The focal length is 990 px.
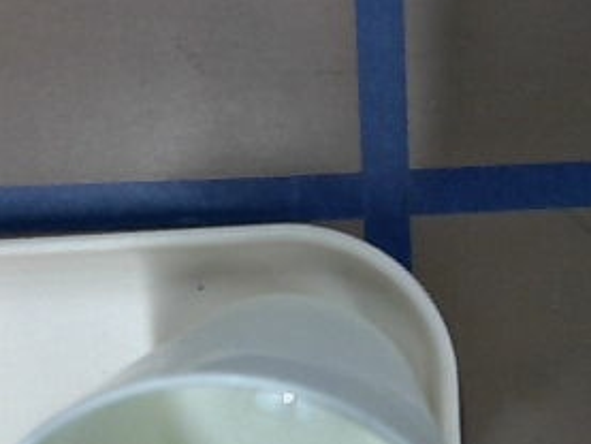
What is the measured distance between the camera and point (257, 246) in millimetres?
208

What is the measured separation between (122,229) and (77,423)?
0.064 m

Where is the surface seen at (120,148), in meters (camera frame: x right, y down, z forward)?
(-0.036, -0.015, 0.211)

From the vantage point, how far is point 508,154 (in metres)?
0.205

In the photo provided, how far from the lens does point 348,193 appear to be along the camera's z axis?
0.688ft

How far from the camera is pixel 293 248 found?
0.207m

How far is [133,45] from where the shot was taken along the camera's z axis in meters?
0.207

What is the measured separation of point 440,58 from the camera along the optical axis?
20.3 cm

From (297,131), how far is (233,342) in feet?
0.197

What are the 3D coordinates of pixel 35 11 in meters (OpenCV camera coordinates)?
(-0.052, -0.043, 0.207)

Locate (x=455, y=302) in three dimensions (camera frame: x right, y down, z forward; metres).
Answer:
(0.035, 0.017, 0.212)

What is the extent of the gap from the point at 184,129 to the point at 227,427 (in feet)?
0.210

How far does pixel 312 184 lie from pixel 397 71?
3.0 centimetres

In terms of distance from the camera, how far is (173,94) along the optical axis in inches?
8.20

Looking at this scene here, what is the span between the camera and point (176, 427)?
210mm

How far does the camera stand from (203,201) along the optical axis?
0.697ft

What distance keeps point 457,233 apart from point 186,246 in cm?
5.7
